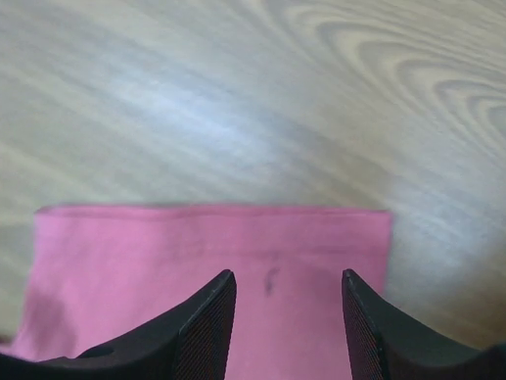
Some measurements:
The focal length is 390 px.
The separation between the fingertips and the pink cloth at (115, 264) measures 11.1 centimeters.
